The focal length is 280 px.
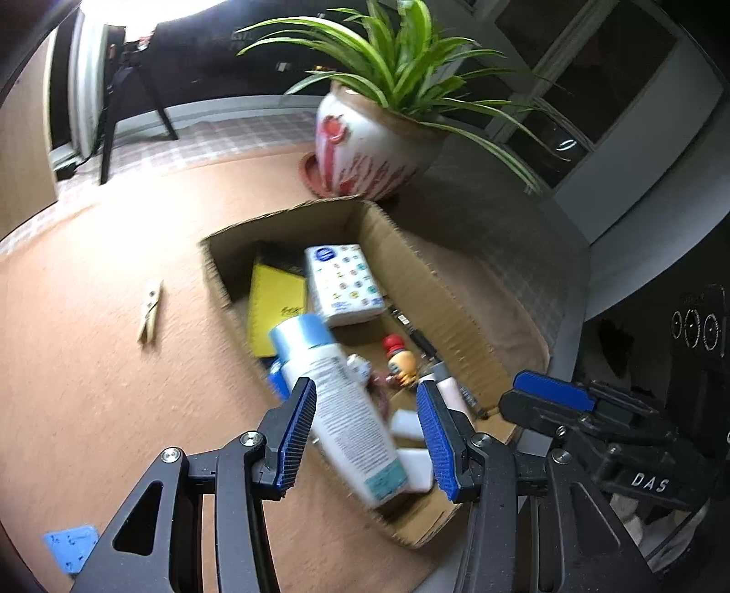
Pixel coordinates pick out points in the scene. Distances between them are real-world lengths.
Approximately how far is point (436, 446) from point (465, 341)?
19.6 cm

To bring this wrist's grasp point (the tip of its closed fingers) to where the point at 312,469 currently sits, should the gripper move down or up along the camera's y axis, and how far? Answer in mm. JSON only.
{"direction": "down", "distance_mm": 92}

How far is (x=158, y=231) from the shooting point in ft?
0.78

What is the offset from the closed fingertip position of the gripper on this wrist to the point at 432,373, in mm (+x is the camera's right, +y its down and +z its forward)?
(65, 26, 128)

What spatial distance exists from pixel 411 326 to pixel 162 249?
0.918ft

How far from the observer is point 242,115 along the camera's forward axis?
420 mm

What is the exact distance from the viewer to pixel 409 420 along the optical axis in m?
0.24

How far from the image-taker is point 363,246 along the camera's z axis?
11.95 inches

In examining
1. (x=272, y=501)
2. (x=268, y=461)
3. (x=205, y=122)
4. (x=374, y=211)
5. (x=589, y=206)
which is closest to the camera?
(x=268, y=461)

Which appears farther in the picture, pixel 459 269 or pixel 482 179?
pixel 482 179

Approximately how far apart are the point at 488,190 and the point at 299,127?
515mm

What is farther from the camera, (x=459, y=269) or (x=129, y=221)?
(x=459, y=269)

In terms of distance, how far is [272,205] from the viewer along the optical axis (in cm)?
32.2

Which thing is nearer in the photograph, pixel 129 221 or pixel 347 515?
pixel 347 515

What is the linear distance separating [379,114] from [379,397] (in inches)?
10.96

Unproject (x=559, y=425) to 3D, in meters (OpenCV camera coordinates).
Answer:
(0.080, 0.047, 0.087)

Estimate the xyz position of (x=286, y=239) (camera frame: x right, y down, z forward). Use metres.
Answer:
(-0.075, -0.068, 0.257)

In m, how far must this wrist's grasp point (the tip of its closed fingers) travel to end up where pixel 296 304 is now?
0.13

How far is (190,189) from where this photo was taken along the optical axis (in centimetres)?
28.3

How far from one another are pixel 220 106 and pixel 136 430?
0.56 m

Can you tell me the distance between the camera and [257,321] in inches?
8.38

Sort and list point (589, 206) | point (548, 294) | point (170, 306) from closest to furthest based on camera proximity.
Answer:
point (170, 306), point (548, 294), point (589, 206)

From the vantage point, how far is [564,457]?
61mm

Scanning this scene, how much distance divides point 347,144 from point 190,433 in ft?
1.04

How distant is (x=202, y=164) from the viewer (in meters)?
0.32

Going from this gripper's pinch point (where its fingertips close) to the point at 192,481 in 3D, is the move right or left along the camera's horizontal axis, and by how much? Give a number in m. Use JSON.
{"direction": "left", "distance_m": 0.049}

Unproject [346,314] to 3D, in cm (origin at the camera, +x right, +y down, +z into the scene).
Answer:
(-1.5, 0.4, 24.7)
